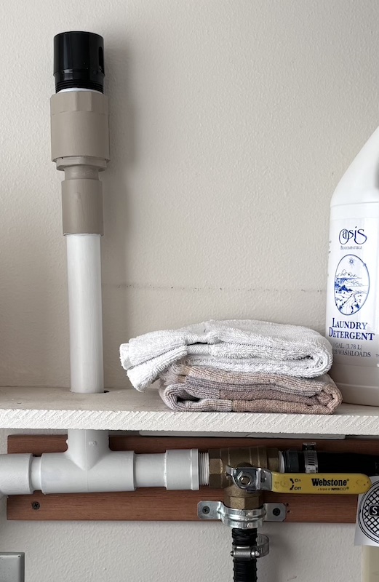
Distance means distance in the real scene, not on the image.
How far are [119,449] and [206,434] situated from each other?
0.43 feet

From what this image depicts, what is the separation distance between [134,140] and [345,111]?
31 cm

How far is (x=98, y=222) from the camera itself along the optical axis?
2.80 feet

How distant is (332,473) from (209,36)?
2.12 feet

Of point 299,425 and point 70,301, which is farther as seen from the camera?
point 70,301

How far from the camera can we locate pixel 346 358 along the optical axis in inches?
31.2

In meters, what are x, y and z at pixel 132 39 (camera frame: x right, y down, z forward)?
(-0.08, -0.37, 0.91)

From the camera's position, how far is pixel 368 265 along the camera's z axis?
0.77 metres

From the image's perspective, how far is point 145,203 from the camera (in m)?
0.92

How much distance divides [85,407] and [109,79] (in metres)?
0.48

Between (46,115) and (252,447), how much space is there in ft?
1.88

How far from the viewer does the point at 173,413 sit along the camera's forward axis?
29.1 inches

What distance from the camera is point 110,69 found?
0.91m

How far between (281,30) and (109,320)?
1.63 feet

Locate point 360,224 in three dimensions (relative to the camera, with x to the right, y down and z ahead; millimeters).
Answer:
(214, -83, 771)

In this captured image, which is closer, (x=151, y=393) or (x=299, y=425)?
(x=299, y=425)

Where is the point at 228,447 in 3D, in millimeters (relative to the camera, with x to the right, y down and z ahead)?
(58, 232, 910)

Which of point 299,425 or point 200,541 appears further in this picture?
point 200,541

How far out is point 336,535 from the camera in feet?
3.07

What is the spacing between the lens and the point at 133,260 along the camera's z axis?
3.04 feet

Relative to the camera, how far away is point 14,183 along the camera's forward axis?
92 centimetres
